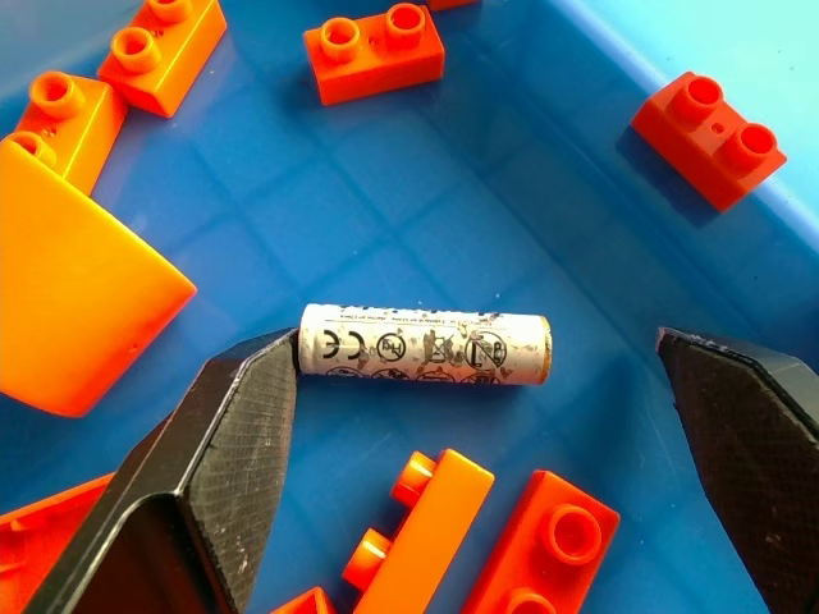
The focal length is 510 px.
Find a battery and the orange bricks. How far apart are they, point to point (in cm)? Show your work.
Battery: pixel (425, 347), depth ≈ 9.7 cm
Orange bricks: pixel (374, 50), depth ≈ 12.5 cm
Gap across the image ≈ 7.2 cm
Depth gap = 12.5 − 9.7 = 2.8 cm
Total distance = √(gap across the image² + depth gap²) = √(7.2² + 2.8²) = 7.7 cm
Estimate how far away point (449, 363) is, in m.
0.098
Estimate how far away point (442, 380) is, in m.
0.101
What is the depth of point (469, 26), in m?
0.138
